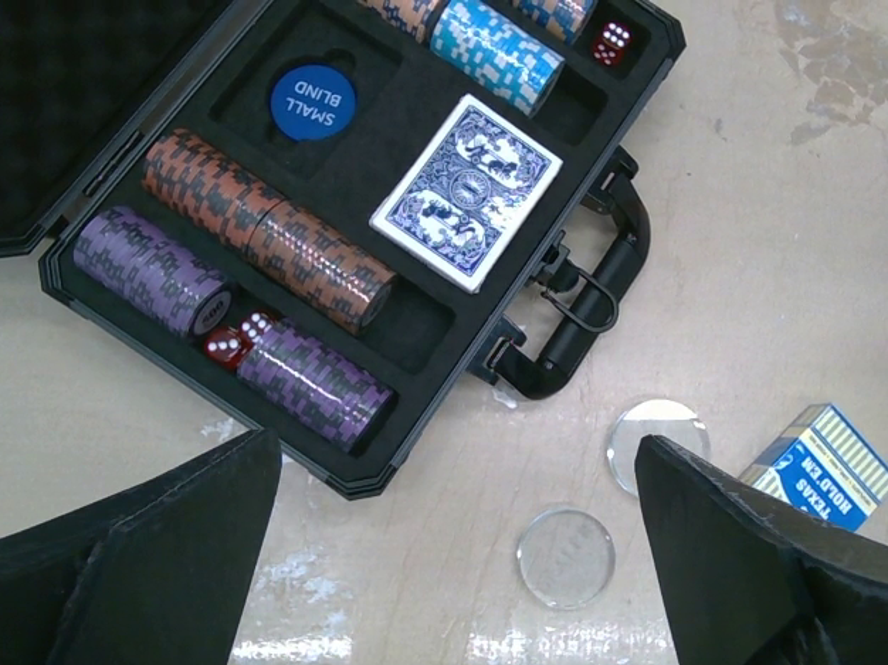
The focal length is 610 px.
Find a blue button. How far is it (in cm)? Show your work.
Position in the image: (314, 102)
Endpoints: (270, 102), (355, 102)
Apparent span = 355 − 270 = 85 px
Real span ≈ 4.8 cm
Depth = focal length × real span ÷ apparent span = 610 × 4.8 ÷ 85 = 34.4 cm
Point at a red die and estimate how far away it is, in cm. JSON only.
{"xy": [226, 343], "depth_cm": 31.5}
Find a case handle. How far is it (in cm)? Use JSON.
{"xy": [539, 376], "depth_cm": 35.3}
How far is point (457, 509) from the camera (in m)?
0.364
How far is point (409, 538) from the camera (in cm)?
35.9
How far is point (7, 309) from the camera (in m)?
0.351
